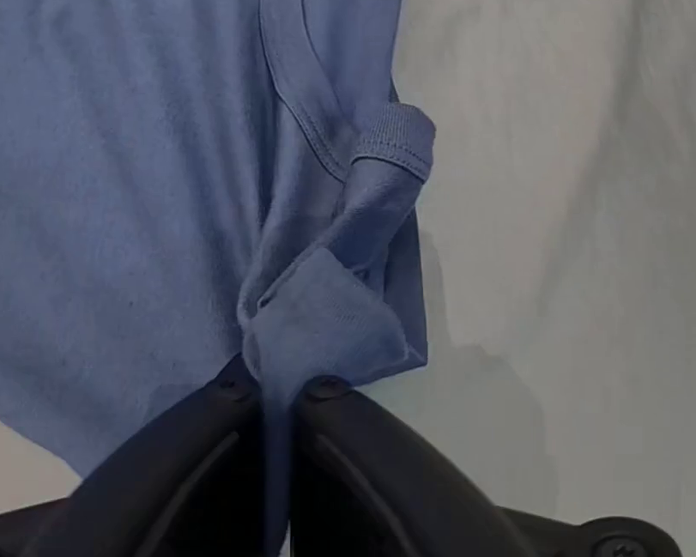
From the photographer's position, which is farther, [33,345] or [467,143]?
[467,143]

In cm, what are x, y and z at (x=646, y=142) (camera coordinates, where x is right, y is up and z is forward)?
(14.8, 5.6, 20.5)

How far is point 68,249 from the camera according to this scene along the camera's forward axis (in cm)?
17.2

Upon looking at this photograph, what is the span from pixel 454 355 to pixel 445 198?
0.06m

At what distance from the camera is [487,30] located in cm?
20.7

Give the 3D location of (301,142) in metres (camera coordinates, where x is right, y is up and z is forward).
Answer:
(-0.017, 0.052, 0.180)

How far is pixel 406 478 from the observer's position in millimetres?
74

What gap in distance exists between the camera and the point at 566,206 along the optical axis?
19.6 centimetres

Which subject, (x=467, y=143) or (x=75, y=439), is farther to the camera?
(x=467, y=143)

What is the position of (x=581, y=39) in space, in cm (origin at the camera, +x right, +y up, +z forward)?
(12.4, 11.4, 21.1)

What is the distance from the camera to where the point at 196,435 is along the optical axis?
0.08 metres

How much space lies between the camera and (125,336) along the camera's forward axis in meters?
0.17

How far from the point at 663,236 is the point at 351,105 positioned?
0.514ft

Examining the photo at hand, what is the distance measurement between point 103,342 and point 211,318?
44mm

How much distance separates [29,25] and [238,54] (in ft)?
0.38

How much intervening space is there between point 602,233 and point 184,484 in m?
0.19

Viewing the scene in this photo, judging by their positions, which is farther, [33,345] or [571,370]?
[571,370]

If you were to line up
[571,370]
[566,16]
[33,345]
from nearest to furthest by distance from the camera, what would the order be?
1. [33,345]
2. [571,370]
3. [566,16]

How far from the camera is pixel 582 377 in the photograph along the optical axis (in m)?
0.19

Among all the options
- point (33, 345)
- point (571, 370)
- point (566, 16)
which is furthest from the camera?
point (566, 16)

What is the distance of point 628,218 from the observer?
0.20 metres

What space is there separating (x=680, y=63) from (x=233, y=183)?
0.25 metres

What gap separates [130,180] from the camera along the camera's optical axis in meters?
0.18
